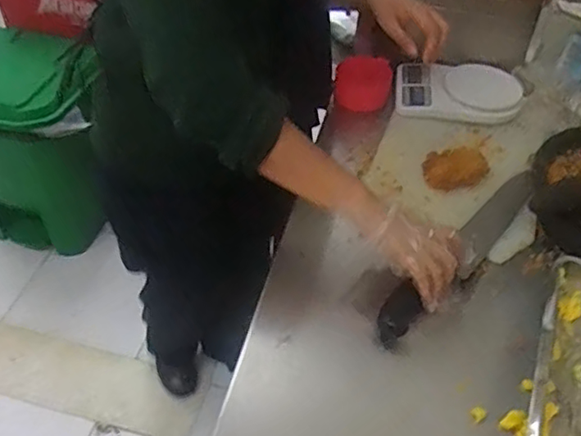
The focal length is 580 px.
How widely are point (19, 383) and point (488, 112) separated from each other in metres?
1.352

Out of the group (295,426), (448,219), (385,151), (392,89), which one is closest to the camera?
(295,426)

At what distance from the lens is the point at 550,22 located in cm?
92.3

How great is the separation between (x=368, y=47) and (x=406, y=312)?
1.760ft

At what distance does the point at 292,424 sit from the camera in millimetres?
558

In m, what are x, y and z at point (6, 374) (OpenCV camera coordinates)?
(-0.769, 0.426, 1.549)

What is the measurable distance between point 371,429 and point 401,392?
0.050m

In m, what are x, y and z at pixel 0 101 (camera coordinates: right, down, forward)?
(-0.728, -0.293, 1.442)

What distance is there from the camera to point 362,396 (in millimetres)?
587

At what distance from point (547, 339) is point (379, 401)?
181mm

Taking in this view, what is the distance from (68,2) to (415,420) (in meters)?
1.662

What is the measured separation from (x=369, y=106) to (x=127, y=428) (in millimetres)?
1018

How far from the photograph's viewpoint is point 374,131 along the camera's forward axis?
898 mm

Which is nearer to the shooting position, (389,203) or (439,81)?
(389,203)

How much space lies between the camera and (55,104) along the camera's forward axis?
1443 mm

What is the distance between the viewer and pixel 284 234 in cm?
73.8

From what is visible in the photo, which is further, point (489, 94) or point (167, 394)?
point (167, 394)

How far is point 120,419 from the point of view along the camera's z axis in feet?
4.737

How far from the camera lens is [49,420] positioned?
1.443 m

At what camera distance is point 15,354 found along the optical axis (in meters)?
1.588

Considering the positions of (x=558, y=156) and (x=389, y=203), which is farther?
(x=558, y=156)

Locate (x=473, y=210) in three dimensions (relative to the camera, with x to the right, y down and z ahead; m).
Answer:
(0.243, -0.010, 0.775)

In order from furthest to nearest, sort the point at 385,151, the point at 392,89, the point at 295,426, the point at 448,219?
the point at 392,89
the point at 385,151
the point at 448,219
the point at 295,426
